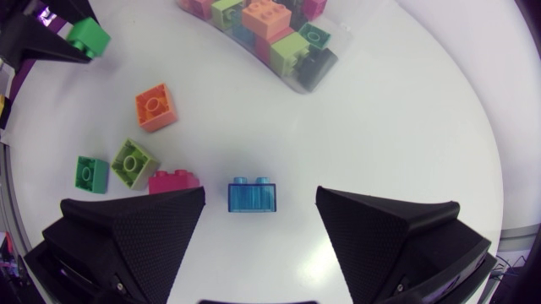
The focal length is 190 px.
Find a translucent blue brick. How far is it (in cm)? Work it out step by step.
Pixel: (253, 196)
Edges: (227, 195), (275, 195)
Apparent span = 275 - 227 = 48 px
Real span ~ 3.2 cm
Distance = focal length * real span / apparent span = 190 * 3.2 / 48 = 12.7 cm
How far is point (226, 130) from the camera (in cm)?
16.4
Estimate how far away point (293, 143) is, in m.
0.166
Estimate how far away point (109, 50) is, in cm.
18.3
